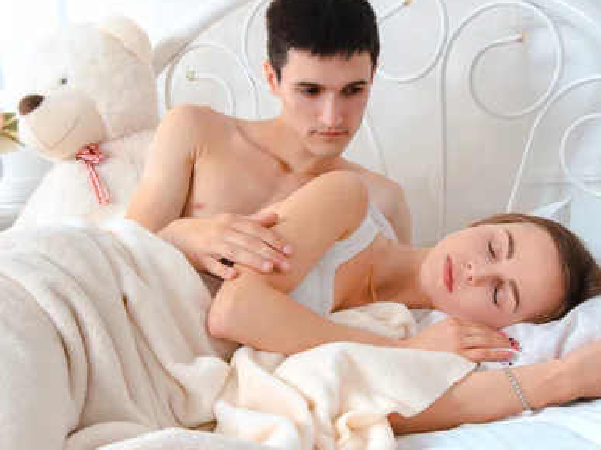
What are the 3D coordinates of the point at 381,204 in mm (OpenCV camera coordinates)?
(162, -42, 1714)

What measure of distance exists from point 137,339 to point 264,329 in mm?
178

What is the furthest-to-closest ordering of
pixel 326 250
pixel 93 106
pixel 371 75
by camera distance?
pixel 93 106, pixel 371 75, pixel 326 250

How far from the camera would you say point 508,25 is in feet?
6.04

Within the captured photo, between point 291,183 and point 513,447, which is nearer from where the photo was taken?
point 513,447

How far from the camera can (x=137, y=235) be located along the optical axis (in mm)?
1231

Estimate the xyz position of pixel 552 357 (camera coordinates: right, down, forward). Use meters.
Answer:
(0.37, 0.20, 1.25)

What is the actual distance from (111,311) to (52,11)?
1.68 m

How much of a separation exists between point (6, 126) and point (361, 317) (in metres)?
1.27

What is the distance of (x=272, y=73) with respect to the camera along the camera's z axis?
5.42 feet

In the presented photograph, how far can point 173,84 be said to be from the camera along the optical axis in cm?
231

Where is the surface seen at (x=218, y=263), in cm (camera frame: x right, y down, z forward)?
(-12, 6, 128)

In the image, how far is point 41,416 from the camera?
0.88 metres

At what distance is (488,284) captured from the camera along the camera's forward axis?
52.4 inches

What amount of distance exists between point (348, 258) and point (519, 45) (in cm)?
73

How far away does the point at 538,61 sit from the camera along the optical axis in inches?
71.8

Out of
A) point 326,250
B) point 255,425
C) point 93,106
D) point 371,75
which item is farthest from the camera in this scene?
point 93,106

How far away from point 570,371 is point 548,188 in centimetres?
72

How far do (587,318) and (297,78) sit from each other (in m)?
0.66

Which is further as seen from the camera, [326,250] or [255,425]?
[326,250]

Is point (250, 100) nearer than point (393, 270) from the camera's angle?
No

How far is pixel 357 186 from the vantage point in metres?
1.40

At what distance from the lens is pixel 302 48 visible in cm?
154
